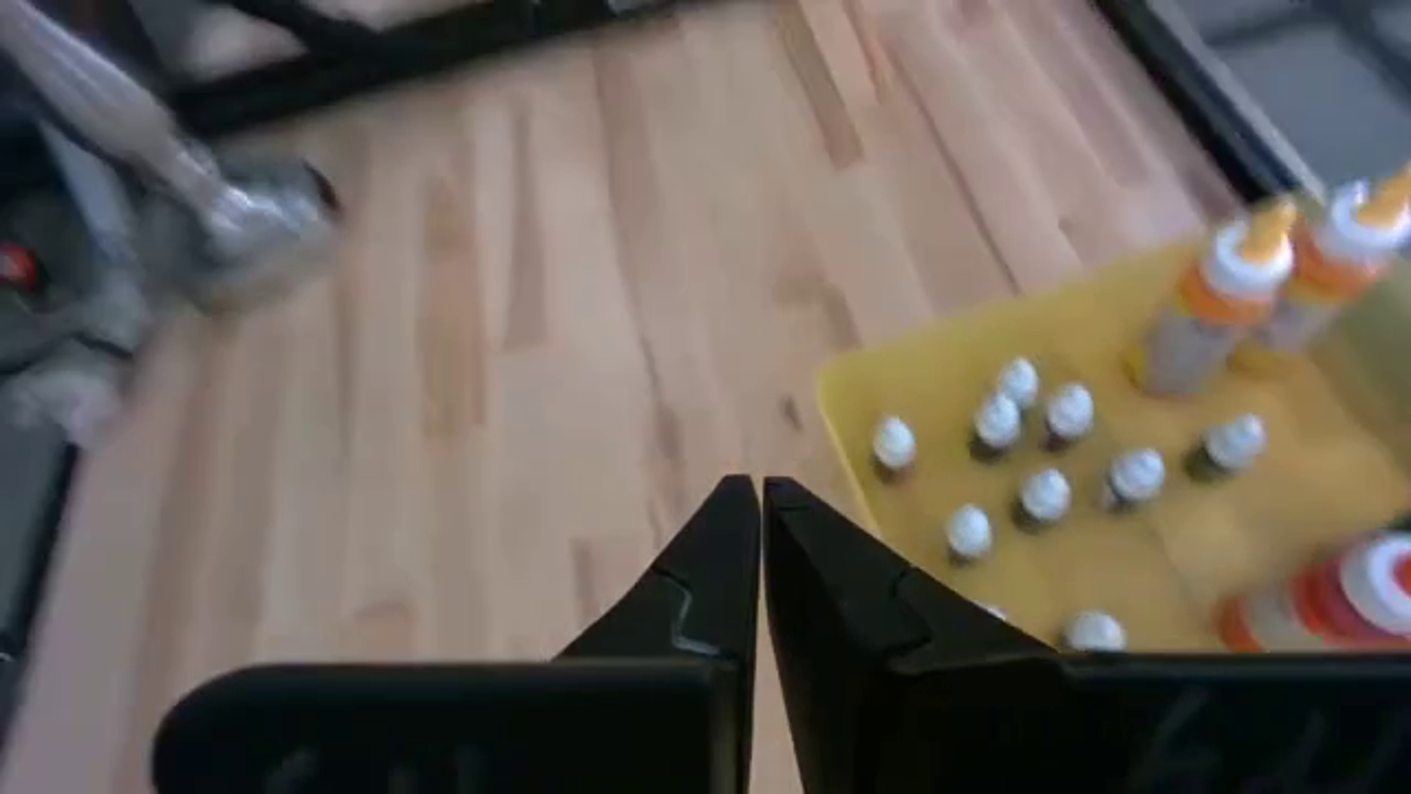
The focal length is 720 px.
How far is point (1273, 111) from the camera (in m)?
0.460
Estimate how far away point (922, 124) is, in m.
0.471
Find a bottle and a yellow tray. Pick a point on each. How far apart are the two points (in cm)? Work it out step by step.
Bottle: pixel (1226, 290), depth ~ 28.6 cm
Yellow tray: pixel (1143, 565), depth ~ 32.3 cm
Offset across the image ~ 12.1 cm
Depth offset = 32.3 - 28.6 = 3.7 cm
Total distance = sqrt(offset across the image**2 + depth offset**2) = sqrt(12.1**2 + 3.7**2) = 12.7 cm
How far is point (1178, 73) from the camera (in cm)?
43.7
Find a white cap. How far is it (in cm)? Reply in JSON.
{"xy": [1017, 382], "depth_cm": 32.8}
